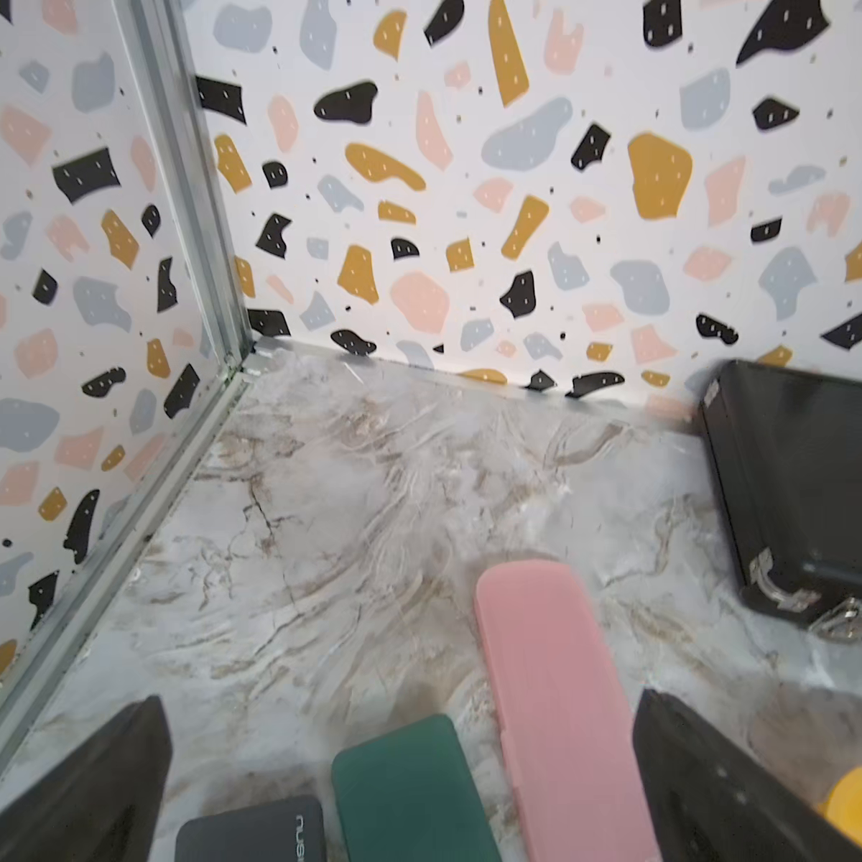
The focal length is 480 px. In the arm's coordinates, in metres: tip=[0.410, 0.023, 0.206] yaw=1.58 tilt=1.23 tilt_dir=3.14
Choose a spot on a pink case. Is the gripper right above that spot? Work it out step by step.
Pink case: pixel (564, 713)
Where the gripper would land: (383, 857)
Offset right in the image ≈ 0.105 m
Offset up in the image ≈ 0.062 m
Image right, in the arm's axes = (cos(yaw), sin(yaw)) = (cos(1.58), sin(1.58)) = (-0.009, 1.000)
Image up, in the arm's axes = (-sin(yaw), cos(yaw)) = (-1.000, -0.009)
Move = offset right × image right + offset up × image up = 0.105 × (-0.009, 1.000) + 0.062 × (-1.000, -0.009) = (-0.063, 0.104) m
Goal = tip + move = (0.410, 0.023) + (-0.063, 0.104) = (0.347, 0.127) m
Distance to move = √((-0.063)² + 0.104²) = 0.122 m
Lined up (within 0.02 m)? 0.122 ≥ 0.02, so no
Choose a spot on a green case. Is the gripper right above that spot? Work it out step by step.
Green case: pixel (411, 812)
Where the gripper would land: (383, 857)
Offset right in the image ≈ 0.013 m
Offset up in the image ≈ 0.015 m
Image right, in the arm's axes = (cos(yaw), sin(yaw)) = (cos(1.58), sin(1.58)) = (-0.009, 1.000)
Image up, in the arm's axes = (-sin(yaw), cos(yaw)) = (-1.000, -0.009)
Move = offset right × image right + offset up × image up = 0.013 × (-0.009, 1.000) + 0.015 × (-1.000, -0.009) = (-0.015, 0.013) m
Goal = tip + move = (0.410, 0.023) + (-0.015, 0.013) = (0.395, 0.036) m
Distance to move = √((-0.015)² + 0.013²) = 0.01985 m
Lined up (within 0.02 m)? 0.01985 < 0.02, so yes
